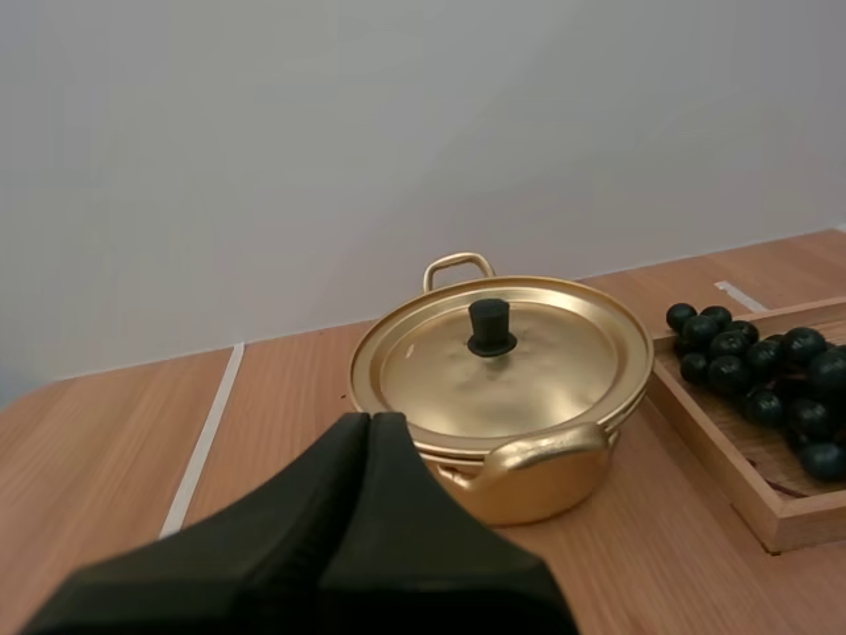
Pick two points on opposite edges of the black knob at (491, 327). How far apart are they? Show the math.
Actual size ≈ 3.2 cm
Opposite edges: (491, 298), (491, 356)
Apparent size = 356 - 298 = 58 px
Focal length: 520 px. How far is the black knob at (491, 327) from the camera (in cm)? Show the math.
Distance = focal length * actual size / apparent size = 520 * 3.2 / 58 = 28.7 cm
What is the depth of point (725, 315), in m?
0.348
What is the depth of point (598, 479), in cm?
27.4
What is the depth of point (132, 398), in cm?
44.8
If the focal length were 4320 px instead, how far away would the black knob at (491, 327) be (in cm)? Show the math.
Distance = focal length * actual size / apparent size = 4320 * 3.2 / 58 = 238.3 cm
